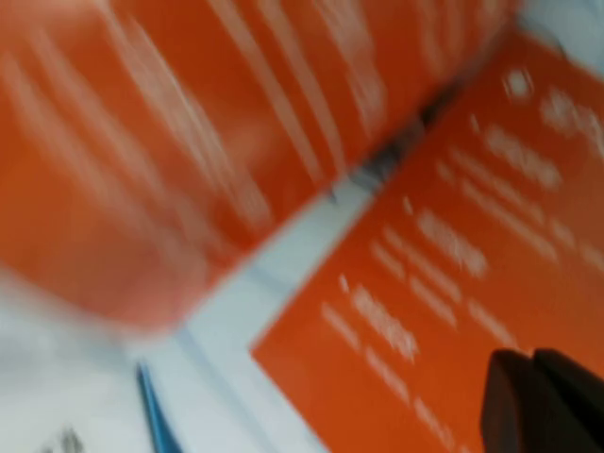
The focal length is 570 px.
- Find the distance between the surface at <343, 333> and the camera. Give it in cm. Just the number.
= 19.6
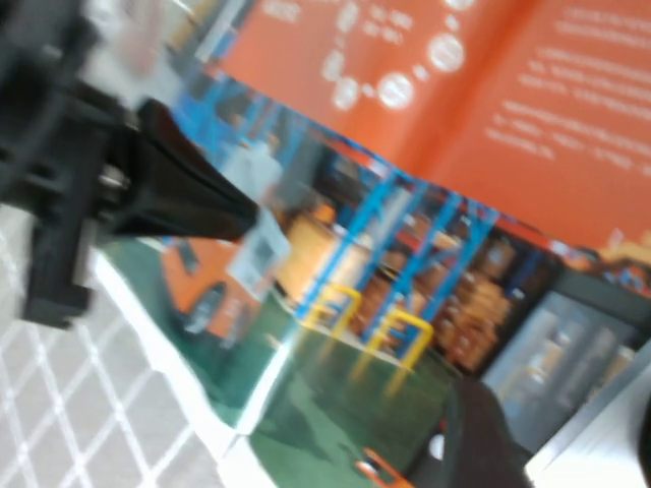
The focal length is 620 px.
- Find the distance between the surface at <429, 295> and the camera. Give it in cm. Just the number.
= 24.4
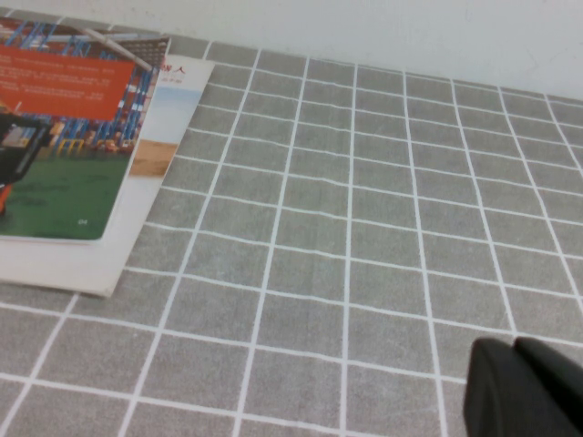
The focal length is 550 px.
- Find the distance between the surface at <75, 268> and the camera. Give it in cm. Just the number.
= 30.1
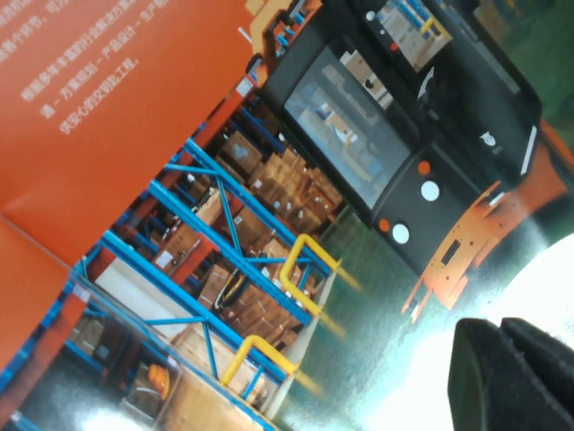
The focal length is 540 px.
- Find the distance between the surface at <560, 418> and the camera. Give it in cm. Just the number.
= 7.4
